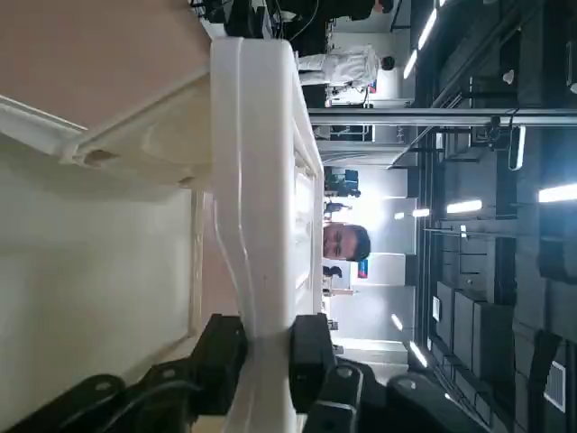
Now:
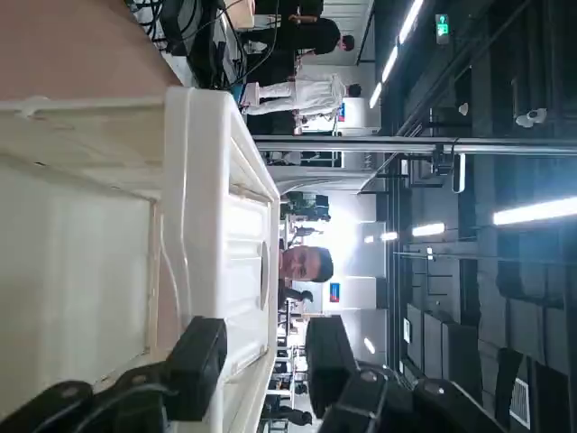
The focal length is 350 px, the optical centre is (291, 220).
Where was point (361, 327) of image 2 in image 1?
[388, 304]
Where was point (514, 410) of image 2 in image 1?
[549, 393]
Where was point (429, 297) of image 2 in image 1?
[461, 275]
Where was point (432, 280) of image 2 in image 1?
[464, 259]
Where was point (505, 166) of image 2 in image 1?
[553, 139]
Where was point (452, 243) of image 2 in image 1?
[488, 220]
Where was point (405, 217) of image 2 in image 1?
[438, 193]
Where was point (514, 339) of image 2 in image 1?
[553, 322]
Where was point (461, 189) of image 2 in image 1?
[518, 165]
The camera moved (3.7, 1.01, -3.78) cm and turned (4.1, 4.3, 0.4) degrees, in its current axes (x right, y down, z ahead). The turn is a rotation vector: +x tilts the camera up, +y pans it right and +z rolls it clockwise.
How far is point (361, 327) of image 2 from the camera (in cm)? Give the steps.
In image 1: (388, 304)
Lens distortion: small
Corrected for the turn = (388, 304) rotated by (-4.1, -4.3, -0.4) degrees = (363, 329)
Disparity in x = 363 − 361 = 2 px, too small to triangulate
Depth ≈ 674.1 cm
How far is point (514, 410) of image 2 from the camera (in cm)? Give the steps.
In image 1: (549, 393)
Lens distortion: small
Corrected for the turn = (549, 393) rotated by (-4.1, -4.3, -0.4) degrees = (520, 414)
Disparity in x = 520 − 514 = 6 px, too small to triangulate
Depth ≈ 380.0 cm
